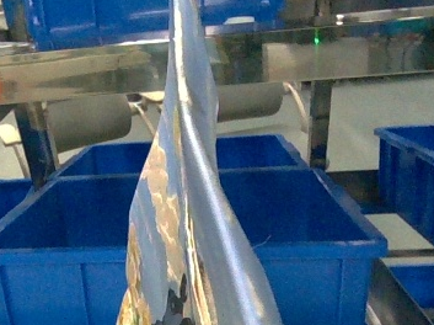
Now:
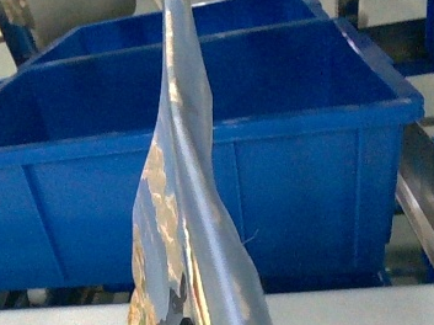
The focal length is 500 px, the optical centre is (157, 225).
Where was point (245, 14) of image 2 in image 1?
[235, 151]
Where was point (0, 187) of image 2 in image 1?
[54, 279]
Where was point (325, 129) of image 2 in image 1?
[317, 257]
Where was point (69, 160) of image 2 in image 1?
[117, 263]
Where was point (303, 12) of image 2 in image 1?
[285, 159]
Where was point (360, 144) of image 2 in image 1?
[341, 270]
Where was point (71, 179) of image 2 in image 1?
[116, 277]
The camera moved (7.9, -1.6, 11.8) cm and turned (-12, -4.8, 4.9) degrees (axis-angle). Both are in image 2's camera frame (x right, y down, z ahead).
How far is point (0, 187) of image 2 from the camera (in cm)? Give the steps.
In image 1: (54, 279)
Lens distortion: small
With the camera's turn undone = (54, 279) rotated by (12, 4.8, -4.9) degrees = (98, 181)
Parallax in x = 98 - 0 = 98 px
Pixels from centre = 98 - 157 = -59 px
Depth = (focal length * move right - pixels from centre * move ahead) / parallax = (500 * 7.9 - (-59) * 11.8) / 98 = (3950 - (-696.2)) / 98 = 4646.2 / 98 = 47.4 cm
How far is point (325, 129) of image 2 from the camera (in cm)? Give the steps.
In image 1: (317, 257)
Lens distortion: small
With the camera's turn undone = (317, 257) rotated by (12, 4.8, -4.9) degrees = (365, 135)
Parallax in x = 365 - 325 = 40 px
Pixels from centre = 365 - 157 = 208 px
Depth = (focal length * move right - pixels from centre * move ahead) / parallax = (500 * 7.9 - 208 * 11.8) / 40 = (3950 - 2454.4) / 40 = 1495.6 / 40 = 37.4 cm
